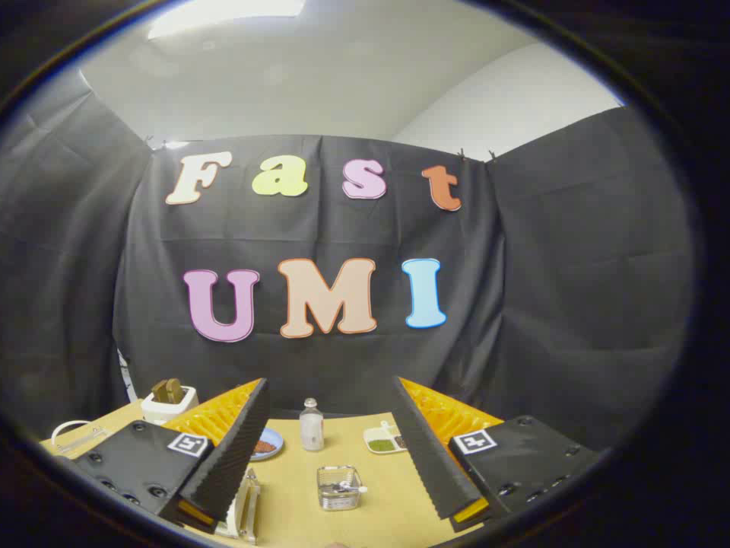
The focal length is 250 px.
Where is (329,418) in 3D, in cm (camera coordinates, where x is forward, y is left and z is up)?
(77.7, 11.5, -61.6)

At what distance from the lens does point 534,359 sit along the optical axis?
0.828 metres

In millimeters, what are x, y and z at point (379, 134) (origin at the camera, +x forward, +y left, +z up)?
(2634, -231, 1978)

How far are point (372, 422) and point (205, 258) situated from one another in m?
0.905

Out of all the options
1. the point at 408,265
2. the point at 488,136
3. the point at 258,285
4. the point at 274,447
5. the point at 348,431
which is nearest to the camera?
the point at 274,447

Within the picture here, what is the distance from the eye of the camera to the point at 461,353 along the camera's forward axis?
3.120ft

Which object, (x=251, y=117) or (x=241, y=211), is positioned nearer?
(x=241, y=211)

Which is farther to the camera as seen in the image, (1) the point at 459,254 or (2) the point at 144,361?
(1) the point at 459,254

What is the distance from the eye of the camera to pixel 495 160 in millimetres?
1205

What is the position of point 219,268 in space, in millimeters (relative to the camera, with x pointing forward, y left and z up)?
(812, 536, 29)

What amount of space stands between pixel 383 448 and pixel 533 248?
1090 mm

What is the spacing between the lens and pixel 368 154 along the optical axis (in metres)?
1.116

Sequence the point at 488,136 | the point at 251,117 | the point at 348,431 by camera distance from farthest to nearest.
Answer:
the point at 251,117, the point at 488,136, the point at 348,431

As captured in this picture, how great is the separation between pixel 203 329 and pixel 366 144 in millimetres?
1234

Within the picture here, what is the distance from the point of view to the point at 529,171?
3.165 ft

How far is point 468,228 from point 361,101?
6.862ft

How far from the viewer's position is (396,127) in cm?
253.2

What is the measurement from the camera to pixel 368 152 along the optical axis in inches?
44.14

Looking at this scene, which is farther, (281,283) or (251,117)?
(251,117)

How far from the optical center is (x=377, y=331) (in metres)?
0.898

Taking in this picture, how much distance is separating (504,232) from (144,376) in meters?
1.853

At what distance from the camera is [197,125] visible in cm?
166.6

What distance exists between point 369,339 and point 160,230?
1.012m
